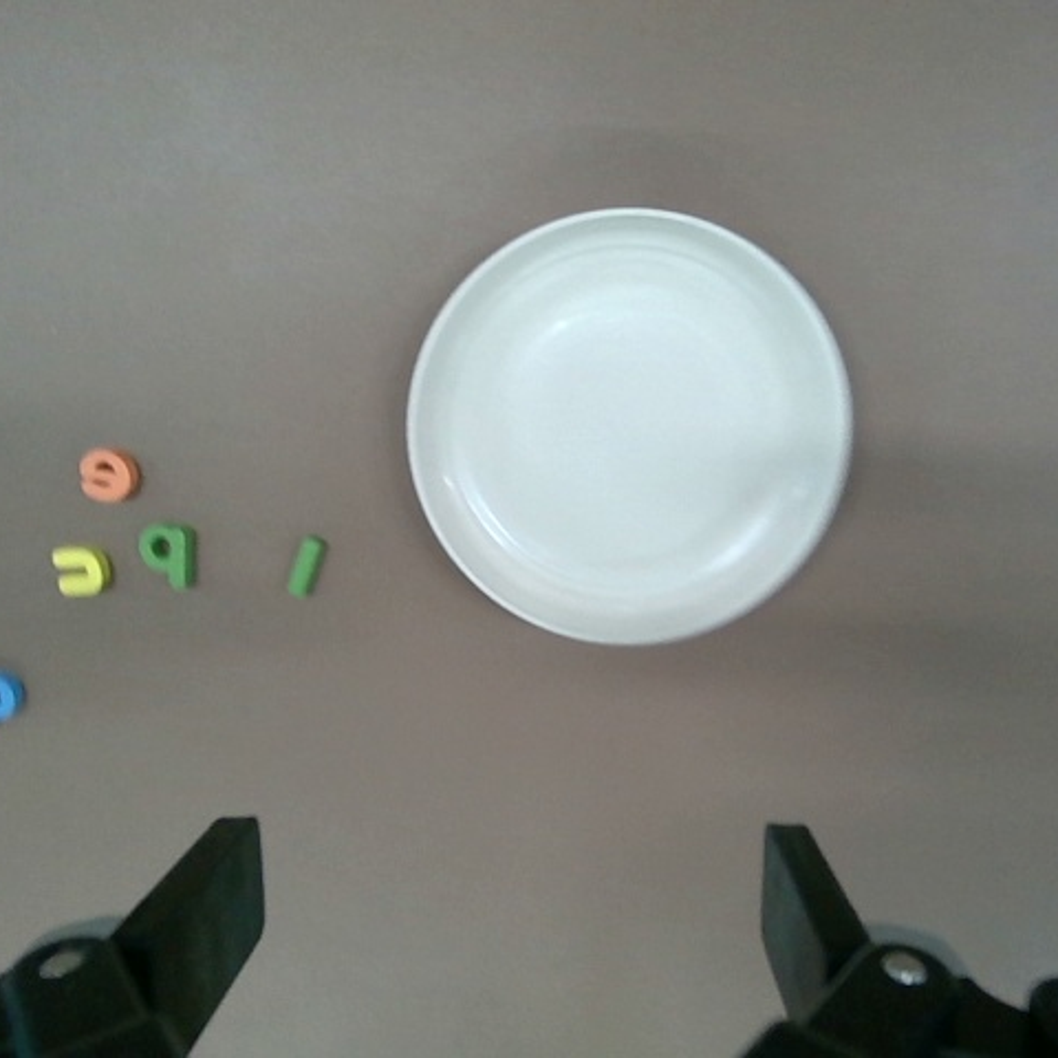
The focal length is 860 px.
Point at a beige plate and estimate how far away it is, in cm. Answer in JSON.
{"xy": [631, 426], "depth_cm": 40.5}
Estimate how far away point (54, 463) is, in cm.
42.7
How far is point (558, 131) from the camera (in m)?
0.375
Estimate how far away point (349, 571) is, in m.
0.436
